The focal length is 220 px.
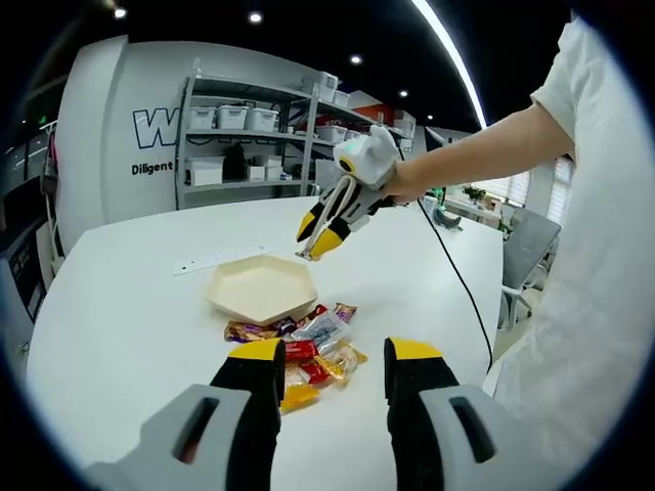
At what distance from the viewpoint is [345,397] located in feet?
0.730

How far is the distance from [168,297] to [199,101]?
8.767 feet

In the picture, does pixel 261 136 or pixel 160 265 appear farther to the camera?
pixel 261 136

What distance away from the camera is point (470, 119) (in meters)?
3.928

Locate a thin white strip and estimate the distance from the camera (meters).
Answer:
[210,264], 0.468 meters

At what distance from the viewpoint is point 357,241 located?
73.3 cm

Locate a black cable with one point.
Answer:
[468, 291]

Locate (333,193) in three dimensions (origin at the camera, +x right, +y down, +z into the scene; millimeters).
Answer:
(1, -78, 324)

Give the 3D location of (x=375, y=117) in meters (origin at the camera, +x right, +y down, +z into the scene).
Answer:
(0.897, -2.676, 3.905)

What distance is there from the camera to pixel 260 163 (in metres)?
2.527

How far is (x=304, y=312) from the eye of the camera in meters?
0.371

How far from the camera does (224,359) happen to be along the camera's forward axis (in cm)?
24.5

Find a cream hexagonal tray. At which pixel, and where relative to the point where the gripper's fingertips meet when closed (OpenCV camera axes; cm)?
[258, 292], offset (-14.1, 4.1, 27.3)

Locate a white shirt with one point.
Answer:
[604,256]

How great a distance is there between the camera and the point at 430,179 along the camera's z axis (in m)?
0.308

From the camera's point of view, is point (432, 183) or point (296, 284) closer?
point (432, 183)

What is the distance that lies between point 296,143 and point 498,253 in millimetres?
2848

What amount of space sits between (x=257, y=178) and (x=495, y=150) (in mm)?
2559

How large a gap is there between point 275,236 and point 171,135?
7.590 feet

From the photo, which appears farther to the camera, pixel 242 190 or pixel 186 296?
pixel 242 190

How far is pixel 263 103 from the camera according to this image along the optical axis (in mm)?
2422
